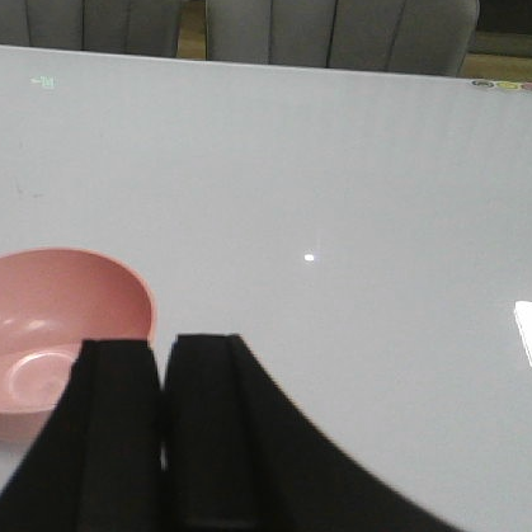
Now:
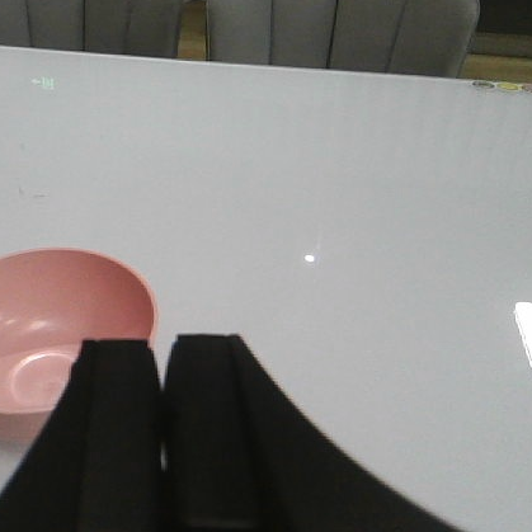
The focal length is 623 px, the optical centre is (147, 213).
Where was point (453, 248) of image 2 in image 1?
[453, 247]
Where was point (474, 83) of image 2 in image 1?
[474, 82]
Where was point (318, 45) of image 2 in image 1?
[317, 44]
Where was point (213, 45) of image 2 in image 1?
[213, 44]
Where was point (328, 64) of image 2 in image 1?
[328, 63]
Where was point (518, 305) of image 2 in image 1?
[518, 304]
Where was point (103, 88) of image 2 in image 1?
[102, 87]
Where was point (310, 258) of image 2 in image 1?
[310, 257]
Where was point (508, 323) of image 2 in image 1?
[508, 322]
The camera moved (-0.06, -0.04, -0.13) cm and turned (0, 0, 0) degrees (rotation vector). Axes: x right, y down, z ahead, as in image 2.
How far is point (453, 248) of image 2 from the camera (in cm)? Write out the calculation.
Match in image 1: (453, 247)
Lens distortion: small
Without the rotation = (453, 247) rotated by (0, 0, 0) degrees = (453, 247)
Disparity in y = 247 - 248 = -1 px, too small to triangulate
Depth ≈ 50.4 cm
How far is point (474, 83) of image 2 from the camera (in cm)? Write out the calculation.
Match in image 1: (474, 82)
Lens distortion: small
Without the rotation = (474, 82) rotated by (0, 0, 0) degrees = (474, 82)
Disparity in y = 82 - 83 = -1 px, too small to triangulate
Depth ≈ 78.5 cm
